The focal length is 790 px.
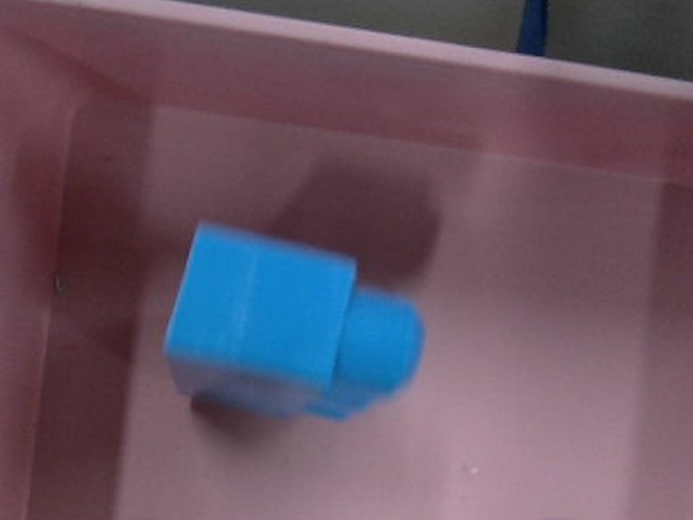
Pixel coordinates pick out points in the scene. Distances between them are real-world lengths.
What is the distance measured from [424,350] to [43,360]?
5.26 inches

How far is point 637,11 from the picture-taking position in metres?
0.29

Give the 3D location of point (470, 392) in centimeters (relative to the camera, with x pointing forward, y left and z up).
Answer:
(28.8, -4.5, -4.8)

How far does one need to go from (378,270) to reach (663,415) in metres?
0.12

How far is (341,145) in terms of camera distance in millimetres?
274

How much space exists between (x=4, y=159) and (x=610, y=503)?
241mm

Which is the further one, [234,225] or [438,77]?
[234,225]

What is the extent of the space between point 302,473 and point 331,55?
0.527ft

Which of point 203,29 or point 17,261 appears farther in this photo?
point 17,261

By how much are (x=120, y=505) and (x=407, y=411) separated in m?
0.11

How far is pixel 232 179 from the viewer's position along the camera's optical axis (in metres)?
0.27

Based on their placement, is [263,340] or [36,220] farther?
[36,220]

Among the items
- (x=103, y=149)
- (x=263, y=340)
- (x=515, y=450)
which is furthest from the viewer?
(x=515, y=450)

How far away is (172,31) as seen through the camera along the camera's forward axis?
17.5 cm

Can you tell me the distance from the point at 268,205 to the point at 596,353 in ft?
0.43

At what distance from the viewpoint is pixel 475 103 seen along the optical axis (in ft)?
0.70

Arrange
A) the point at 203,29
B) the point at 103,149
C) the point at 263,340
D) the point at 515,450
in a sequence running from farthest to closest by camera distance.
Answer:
the point at 515,450
the point at 103,149
the point at 263,340
the point at 203,29

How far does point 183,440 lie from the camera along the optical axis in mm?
276

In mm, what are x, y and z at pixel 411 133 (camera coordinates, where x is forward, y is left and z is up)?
(263, -21, 42)

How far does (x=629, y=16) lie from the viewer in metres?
0.29

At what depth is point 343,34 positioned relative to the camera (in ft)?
0.56

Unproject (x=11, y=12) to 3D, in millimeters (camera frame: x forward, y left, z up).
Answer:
(174, 76, 56)

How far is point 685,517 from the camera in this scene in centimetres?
30.3
